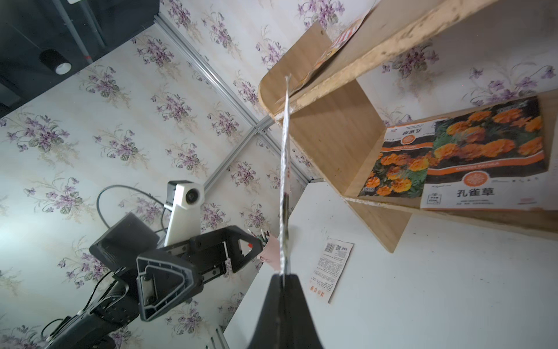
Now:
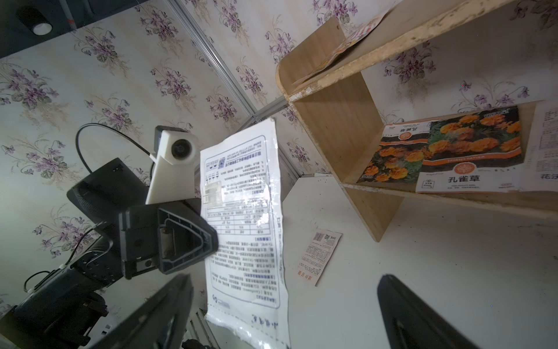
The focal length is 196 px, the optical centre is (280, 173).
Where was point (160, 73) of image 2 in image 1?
[160, 98]
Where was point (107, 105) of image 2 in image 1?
[114, 137]
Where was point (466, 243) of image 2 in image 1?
[492, 253]
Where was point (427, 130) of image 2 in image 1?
[432, 132]
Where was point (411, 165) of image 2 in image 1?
[415, 175]
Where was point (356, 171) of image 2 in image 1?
[357, 183]
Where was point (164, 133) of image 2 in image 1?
moved
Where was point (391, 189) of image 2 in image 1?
[394, 204]
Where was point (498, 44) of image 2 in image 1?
[510, 22]
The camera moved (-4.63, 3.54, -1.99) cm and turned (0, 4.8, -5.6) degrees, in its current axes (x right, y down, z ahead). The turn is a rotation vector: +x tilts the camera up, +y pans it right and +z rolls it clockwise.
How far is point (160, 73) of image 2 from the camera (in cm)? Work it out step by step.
Same point in image 1: (160, 98)
Lens distortion: small, but non-square pixels can throw off triangulation
Depth by eye ~ 75.0 cm
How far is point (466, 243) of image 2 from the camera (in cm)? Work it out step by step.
Same point in image 1: (492, 253)
Lens distortion: small
With the camera's turn undone = (492, 253) rotated by (0, -4.8, 5.6) degrees = (451, 265)
Parallax in y = 265 - 243 = 22 px
Pixels from centre = 265 - 173 = 92 px
Depth = (focal length * move down - pixels from centre * move ahead) / parallax = (196 * 3.54 - 92 * (-1.99)) / 22 = (693.84 - (-183.08)) / 22 = 876.92 / 22 = 39.9 cm
